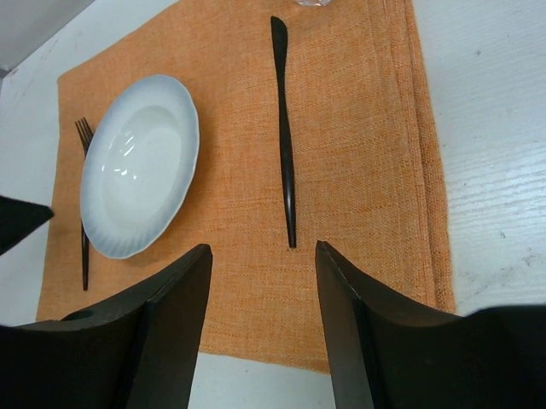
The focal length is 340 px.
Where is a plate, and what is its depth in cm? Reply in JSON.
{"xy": [141, 161], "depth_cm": 35.6}
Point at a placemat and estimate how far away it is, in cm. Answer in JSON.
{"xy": [370, 193], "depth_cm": 22.5}
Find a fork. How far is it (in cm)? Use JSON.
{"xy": [84, 129], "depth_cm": 44.4}
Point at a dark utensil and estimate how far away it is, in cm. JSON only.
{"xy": [279, 33], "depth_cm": 29.2}
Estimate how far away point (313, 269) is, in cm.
23.9
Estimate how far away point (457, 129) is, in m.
0.21
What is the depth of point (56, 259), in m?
0.41
